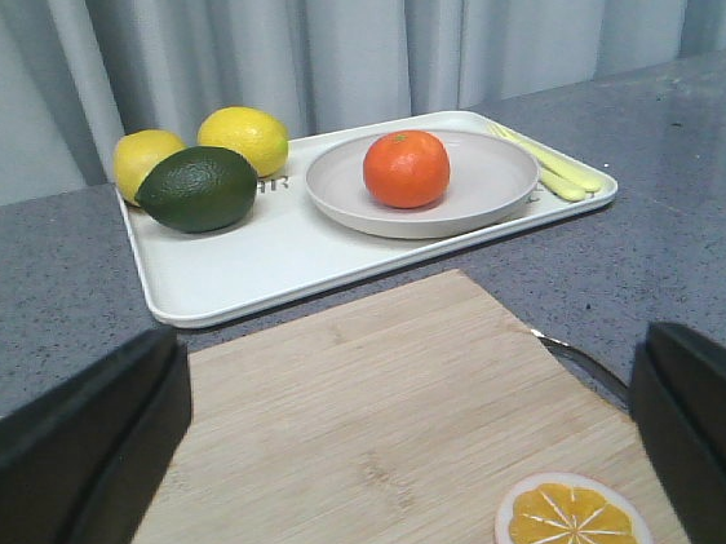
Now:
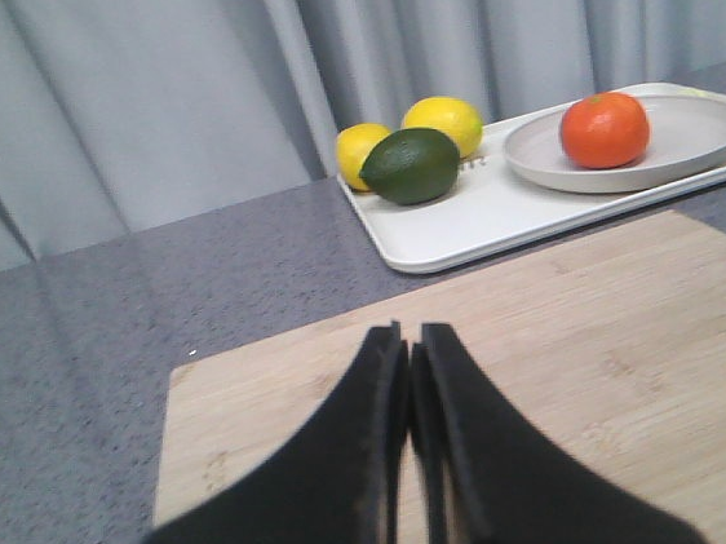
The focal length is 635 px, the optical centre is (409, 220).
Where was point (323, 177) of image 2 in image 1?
[101, 182]
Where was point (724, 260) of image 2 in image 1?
[495, 336]
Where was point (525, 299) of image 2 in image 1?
[294, 376]
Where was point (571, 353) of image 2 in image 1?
[329, 453]
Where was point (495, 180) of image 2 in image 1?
[295, 209]
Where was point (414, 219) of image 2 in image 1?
[195, 253]
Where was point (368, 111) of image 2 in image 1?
[163, 110]
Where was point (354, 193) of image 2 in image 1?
[131, 211]
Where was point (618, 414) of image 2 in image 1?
[362, 538]
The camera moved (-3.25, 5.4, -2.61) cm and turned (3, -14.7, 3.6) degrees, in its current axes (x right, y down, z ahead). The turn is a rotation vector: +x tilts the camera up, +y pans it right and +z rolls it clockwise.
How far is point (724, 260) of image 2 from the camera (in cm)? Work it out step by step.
Match in image 1: (495, 336)
Lens distortion: small
With the camera's turn undone = (495, 336) rotated by (-3, 14.7, -3.6) degrees = (682, 369)
Shift in y = 369 − 260 = 109 px
Pixels from centre = 369 − 220 = 149 px
Depth = (focal length × move down − pixels from centre × move ahead) / shift = (635 × 5.4 − 149 × (-2.61)) / 109 = (3429 − (-388.89)) / 109 = 3817.89 / 109 = 35.0 cm
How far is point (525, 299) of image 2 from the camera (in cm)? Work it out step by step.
Match in image 1: (294, 376)
Lens distortion: small
With the camera's turn undone = (294, 376) rotated by (-3, 14.7, -3.6) degrees = (469, 412)
Shift in y = 412 − 299 = 113 px
Pixels from centre = 412 − 220 = 192 px
Depth = (focal length × move down − pixels from centre × move ahead) / shift = (635 × 5.4 − 192 × (-2.61)) / 113 = (3429 − (-501.12)) / 113 = 3930.12 / 113 = 34.8 cm
